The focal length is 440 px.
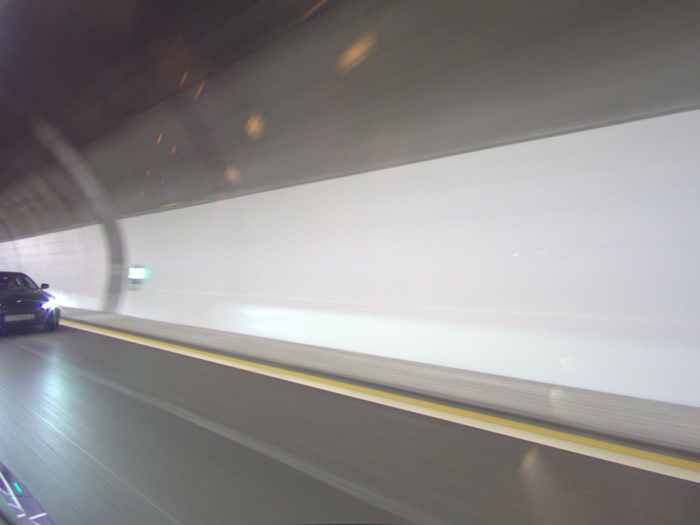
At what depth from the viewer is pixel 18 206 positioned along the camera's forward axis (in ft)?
63.8

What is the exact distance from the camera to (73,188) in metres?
14.8

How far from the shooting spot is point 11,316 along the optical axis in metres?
11.0

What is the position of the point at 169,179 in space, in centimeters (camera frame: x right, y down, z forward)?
(-469, -205, 1099)

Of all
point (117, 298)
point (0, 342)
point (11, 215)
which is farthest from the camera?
point (11, 215)

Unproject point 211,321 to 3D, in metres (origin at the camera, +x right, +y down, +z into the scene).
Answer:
(-3.44, 1.38, 10.47)

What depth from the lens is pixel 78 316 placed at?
46.4 feet

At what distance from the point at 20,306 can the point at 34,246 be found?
38.9ft

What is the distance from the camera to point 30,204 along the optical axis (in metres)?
18.3

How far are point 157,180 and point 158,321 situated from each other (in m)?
3.81

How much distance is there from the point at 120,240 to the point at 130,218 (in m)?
1.25

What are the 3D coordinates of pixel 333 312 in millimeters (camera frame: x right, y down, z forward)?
(-373, 893, 7984)

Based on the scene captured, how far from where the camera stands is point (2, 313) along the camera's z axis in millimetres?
10963

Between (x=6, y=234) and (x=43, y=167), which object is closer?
(x=43, y=167)

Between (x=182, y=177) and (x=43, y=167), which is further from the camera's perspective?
(x=43, y=167)

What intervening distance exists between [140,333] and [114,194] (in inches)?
210

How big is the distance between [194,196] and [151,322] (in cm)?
407

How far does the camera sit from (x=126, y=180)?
12388 mm

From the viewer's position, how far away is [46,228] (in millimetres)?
18666

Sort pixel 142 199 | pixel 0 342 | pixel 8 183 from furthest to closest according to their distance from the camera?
pixel 8 183 > pixel 142 199 > pixel 0 342

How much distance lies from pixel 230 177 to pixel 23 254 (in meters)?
19.1

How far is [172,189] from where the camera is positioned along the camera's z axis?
1119 cm
